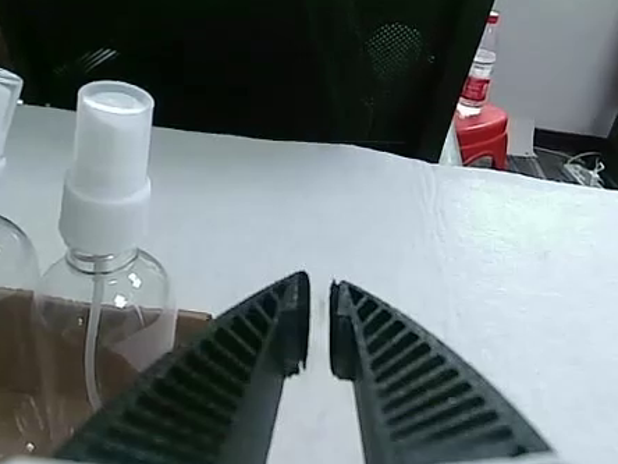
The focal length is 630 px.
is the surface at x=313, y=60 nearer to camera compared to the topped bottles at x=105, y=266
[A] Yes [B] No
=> B
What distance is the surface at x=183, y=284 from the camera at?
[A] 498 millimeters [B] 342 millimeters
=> B
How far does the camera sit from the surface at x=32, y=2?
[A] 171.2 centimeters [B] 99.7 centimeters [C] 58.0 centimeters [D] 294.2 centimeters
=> C
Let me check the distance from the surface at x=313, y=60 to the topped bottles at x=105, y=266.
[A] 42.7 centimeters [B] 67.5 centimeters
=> A
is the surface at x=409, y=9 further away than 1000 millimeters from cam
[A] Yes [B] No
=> B
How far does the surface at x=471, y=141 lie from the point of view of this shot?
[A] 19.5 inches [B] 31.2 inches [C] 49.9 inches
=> C
